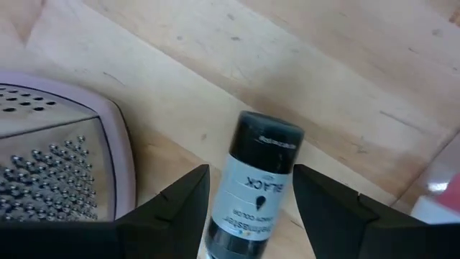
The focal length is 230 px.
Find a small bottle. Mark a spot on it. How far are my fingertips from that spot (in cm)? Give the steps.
Where the fingertips would meet: pixel (253, 172), depth ≈ 11.0 cm
Small bottle: pixel (253, 194), depth ≈ 10.8 cm
Ahead = object depth − fingertip depth = 10.8 − 11.0 = -0.2 cm
Right of the fingertips ≈ 0.0 cm
Down from the fingertips ≈ 1.0 cm
Total distance = √(ahead² + right² + down²) = √((-0.2)² + 0.0² + 1.0²) = 1.0 cm
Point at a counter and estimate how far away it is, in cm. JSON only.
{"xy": [345, 85], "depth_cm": 12.5}
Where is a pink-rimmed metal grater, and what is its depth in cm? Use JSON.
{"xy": [61, 169], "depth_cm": 10.4}
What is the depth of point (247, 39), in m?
0.128
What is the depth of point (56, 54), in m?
0.142
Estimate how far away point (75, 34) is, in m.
0.139
